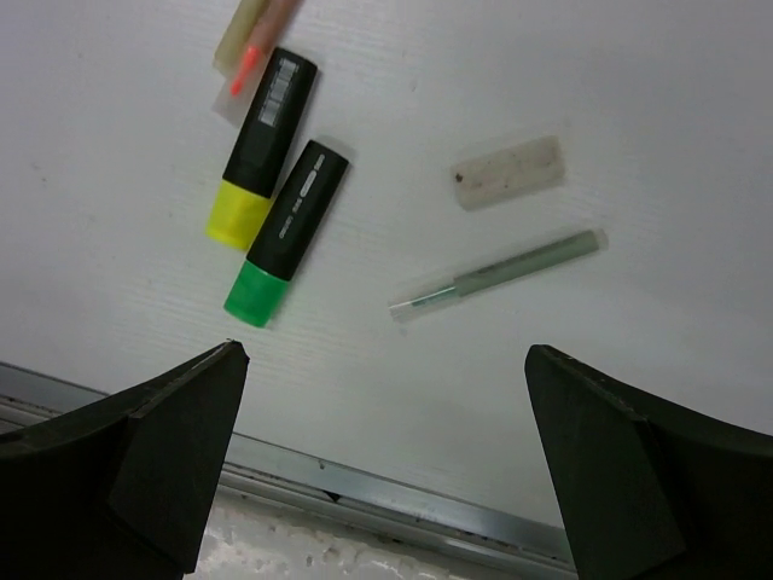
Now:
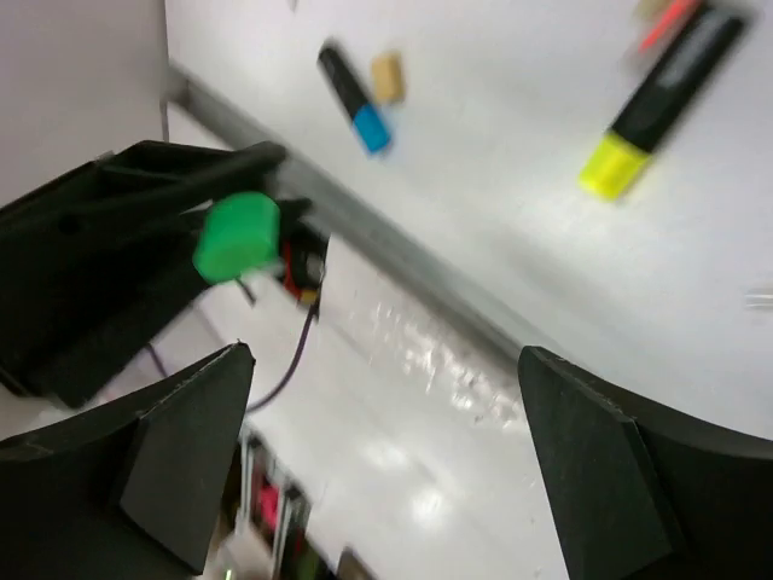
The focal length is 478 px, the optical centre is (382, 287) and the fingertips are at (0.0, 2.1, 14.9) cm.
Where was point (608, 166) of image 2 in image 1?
[234, 209]
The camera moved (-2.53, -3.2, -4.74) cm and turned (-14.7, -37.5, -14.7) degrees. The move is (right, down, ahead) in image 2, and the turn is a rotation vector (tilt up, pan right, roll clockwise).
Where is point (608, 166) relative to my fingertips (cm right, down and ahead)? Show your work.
Match in image 1: (234, 209)
Lens distortion: small
With the camera's turn undone = (234, 209) rotated by (14.7, 37.5, 14.7) degrees = (605, 70)
Disparity in y = 70 - 166 = -96 px
Pixels from centre = 70 - 287 = -217 px
Depth = (focal length · move down - pixels from centre · move ahead) / disparity = (478 · (-3.2) - (-217) · (-4.74)) / (-96) = (-1529.6 - 1028.58) / (-96) = -2558.18 / (-96) = 26.6 cm
Right of the camera ≈ 12.8 cm
Down from the camera ≈ -6.9 cm
From the fingertips = (right, down, depth) - fingertips = (12.8, -6.9, 26.6) - (0.0, 2.1, 14.9) = (12.8, -9.0, 11.7) cm
Is that point where the fingertips would close? no
